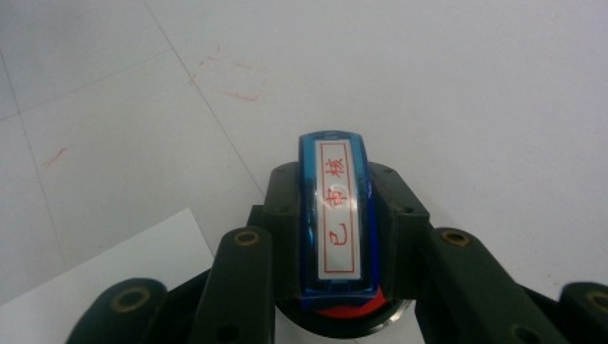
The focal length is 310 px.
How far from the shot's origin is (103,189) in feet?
0.508

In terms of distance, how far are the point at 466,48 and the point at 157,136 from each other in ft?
0.641

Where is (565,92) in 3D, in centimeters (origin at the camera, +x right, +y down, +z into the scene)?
(15.5, -4.7, 18.3)

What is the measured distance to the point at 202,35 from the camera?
0.201 metres

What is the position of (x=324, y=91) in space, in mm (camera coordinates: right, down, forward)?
(12, -47, 182)

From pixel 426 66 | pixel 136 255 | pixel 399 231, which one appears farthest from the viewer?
pixel 426 66

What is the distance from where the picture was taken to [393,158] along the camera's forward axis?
6.41 inches

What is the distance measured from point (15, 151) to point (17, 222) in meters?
0.042

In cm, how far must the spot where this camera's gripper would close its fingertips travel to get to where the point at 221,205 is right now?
6.3

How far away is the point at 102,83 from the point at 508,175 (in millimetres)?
232

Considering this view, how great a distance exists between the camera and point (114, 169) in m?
0.160

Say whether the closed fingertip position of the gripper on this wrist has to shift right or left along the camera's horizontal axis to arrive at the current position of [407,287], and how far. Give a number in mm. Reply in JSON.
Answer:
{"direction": "right", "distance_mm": 17}

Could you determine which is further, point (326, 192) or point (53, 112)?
point (53, 112)

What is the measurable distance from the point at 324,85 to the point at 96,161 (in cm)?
13.1

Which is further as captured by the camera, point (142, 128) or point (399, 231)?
point (142, 128)

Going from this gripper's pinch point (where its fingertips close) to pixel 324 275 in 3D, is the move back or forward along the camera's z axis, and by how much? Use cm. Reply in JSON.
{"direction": "back", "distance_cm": 3.5}

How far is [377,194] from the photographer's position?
8.3 cm

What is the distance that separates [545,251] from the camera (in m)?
0.142

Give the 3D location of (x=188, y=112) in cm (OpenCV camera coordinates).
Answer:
(-6.5, -3.3, 17.5)

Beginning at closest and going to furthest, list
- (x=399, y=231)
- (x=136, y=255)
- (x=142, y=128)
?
(x=399, y=231) < (x=136, y=255) < (x=142, y=128)

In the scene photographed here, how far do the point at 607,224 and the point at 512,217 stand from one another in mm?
44

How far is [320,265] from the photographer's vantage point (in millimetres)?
78

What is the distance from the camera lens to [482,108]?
0.582 feet

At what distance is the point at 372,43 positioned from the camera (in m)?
0.198

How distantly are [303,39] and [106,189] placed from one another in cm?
14.3

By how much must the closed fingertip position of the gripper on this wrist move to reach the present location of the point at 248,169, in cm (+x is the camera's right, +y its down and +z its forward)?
(-3.7, -0.7, 4.7)
